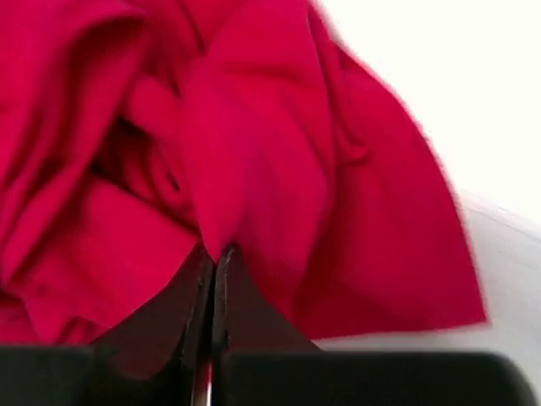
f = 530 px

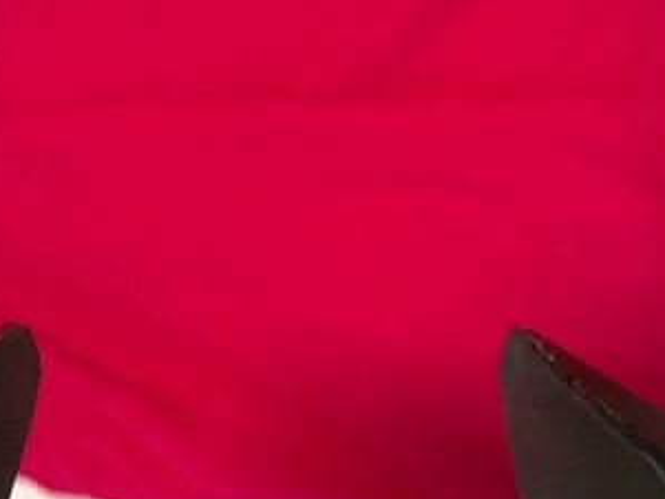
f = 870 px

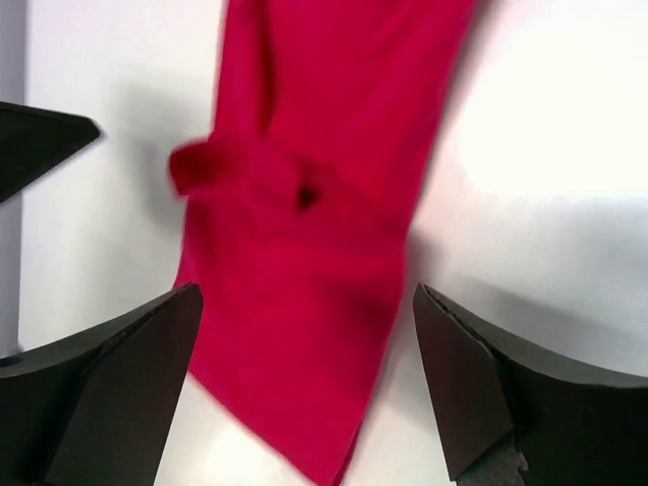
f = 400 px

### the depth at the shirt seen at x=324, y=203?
9.5 inches

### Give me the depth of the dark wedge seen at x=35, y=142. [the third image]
8.2 inches

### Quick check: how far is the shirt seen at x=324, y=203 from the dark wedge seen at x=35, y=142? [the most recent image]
6.3 inches

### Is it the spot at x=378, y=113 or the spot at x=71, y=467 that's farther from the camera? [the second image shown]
the spot at x=71, y=467

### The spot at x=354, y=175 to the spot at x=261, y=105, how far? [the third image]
3.4 inches

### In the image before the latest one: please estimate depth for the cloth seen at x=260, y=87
10.8 inches

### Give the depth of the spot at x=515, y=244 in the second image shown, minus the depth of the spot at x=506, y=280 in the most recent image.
2.2 inches

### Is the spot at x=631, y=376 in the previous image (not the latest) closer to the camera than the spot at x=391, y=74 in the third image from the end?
nope

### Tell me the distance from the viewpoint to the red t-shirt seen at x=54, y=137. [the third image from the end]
6.6 inches

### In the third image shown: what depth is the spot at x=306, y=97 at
9.6 inches

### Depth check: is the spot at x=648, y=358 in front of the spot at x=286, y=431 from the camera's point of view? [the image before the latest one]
yep

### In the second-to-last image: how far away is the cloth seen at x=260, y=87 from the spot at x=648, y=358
5.6 inches

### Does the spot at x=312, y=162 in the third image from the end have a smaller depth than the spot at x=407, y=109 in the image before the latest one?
yep

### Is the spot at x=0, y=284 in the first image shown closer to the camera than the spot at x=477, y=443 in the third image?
nope

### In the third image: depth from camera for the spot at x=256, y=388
11.3 inches

